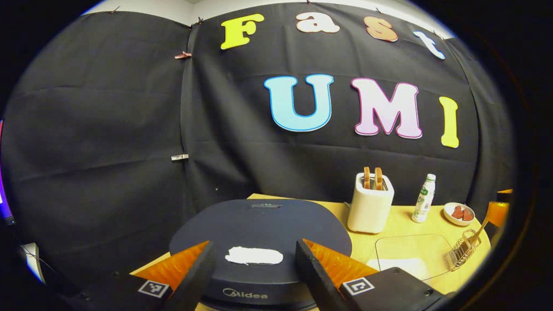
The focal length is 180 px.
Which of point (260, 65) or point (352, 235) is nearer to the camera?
point (352, 235)

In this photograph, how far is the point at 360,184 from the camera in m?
0.520

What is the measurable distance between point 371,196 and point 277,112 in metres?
0.568

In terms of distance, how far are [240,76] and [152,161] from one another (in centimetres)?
66.9

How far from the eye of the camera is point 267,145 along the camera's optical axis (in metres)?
0.819

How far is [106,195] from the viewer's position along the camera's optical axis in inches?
17.14

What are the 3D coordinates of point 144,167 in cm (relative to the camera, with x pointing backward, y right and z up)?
(-64.7, -62.1, -5.5)

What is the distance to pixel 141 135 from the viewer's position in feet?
2.093

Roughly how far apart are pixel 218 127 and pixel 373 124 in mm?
770

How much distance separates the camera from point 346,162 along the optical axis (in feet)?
2.500

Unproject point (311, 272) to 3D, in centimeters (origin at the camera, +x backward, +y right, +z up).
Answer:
(-9.6, 2.9, -9.3)

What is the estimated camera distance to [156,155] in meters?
0.720

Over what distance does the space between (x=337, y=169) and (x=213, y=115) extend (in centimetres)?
71.0

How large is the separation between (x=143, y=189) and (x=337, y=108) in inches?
39.87

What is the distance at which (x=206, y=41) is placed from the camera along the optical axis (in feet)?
2.728

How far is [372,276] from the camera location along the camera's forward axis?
0.213 feet

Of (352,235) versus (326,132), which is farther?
(326,132)

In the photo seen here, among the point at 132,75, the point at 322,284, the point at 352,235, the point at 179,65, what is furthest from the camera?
the point at 179,65

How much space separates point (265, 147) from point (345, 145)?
37.5cm

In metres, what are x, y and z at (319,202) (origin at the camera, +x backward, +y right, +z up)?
(-0.774, 0.210, -0.248)

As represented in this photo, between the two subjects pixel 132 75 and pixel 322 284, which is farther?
pixel 132 75

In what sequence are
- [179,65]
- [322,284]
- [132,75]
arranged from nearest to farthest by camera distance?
1. [322,284]
2. [132,75]
3. [179,65]

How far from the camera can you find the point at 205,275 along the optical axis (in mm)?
91
